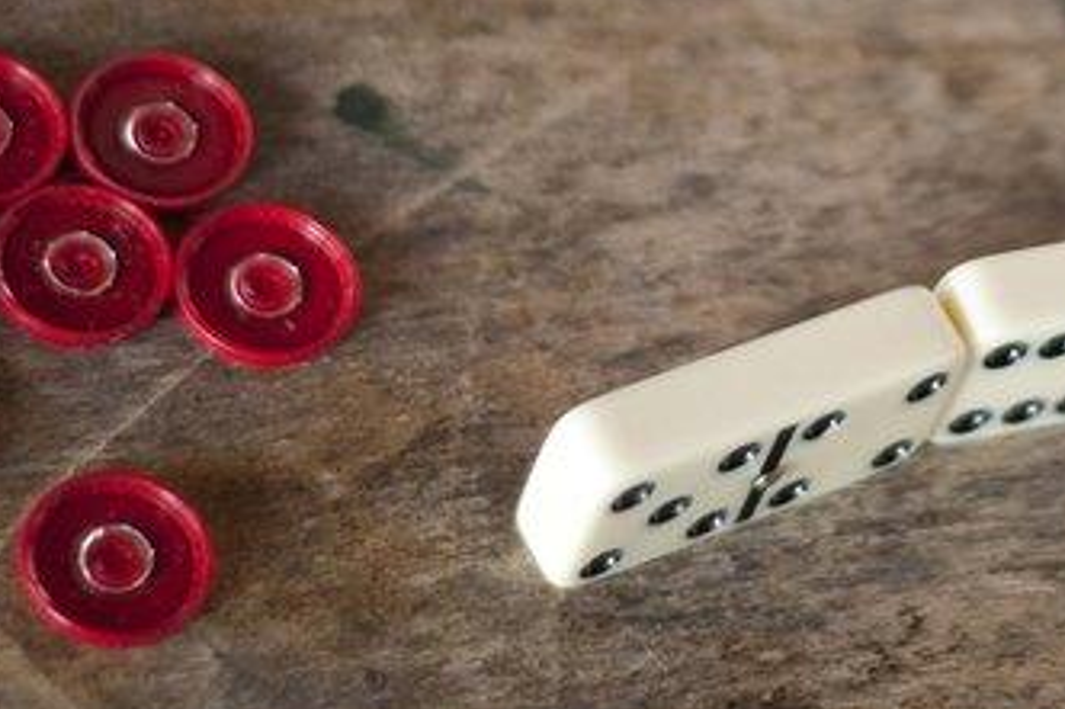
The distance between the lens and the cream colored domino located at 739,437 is 0.472 metres.
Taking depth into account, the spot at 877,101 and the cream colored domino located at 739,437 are 0.071 metres apart.
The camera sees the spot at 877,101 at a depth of 0.533 metres.
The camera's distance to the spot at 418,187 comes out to 0.510 metres.
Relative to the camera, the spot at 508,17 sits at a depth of 0.527 metres.
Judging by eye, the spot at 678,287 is 0.510 metres from the camera.
